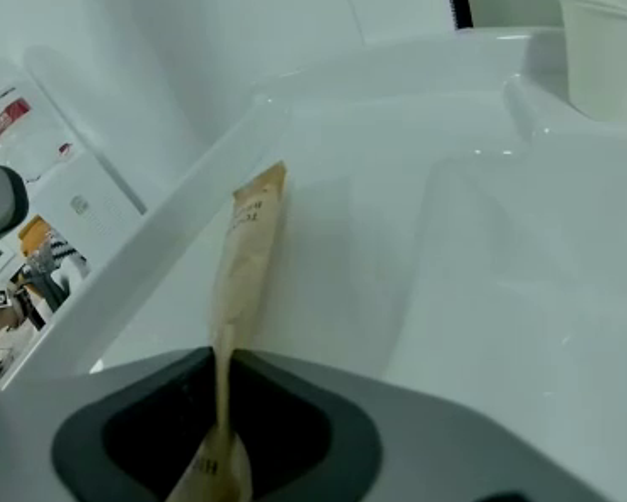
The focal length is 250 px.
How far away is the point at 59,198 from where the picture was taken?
0.54 m

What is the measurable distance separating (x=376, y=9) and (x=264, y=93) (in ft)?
0.53

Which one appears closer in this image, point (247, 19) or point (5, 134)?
point (247, 19)

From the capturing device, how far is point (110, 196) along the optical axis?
68.5cm

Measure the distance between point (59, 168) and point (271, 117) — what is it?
2.641 feet

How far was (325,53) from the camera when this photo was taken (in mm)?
251

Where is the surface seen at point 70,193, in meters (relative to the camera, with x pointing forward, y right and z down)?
(0.563, -0.768, -0.176)

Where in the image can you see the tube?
[250,244]

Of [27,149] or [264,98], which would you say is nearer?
[264,98]

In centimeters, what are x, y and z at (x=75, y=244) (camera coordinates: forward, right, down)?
(61.1, -78.2, -0.5)

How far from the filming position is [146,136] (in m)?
0.47

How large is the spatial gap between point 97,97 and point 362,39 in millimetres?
634

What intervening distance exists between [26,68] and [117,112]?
1.765 ft

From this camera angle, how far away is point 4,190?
0.04 m

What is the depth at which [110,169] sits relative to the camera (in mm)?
666

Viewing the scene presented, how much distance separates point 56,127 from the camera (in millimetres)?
503

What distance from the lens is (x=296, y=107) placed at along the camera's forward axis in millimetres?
278

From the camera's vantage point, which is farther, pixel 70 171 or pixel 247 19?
pixel 70 171
